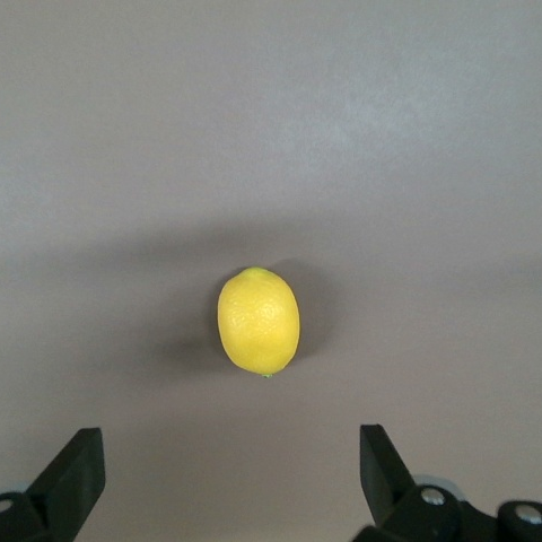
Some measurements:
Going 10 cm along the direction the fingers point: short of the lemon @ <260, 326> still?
Yes
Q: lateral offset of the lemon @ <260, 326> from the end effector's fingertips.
Right: 1.2 cm
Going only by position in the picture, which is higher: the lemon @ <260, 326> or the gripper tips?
The lemon @ <260, 326>
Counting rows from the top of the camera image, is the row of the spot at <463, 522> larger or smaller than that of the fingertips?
Larger
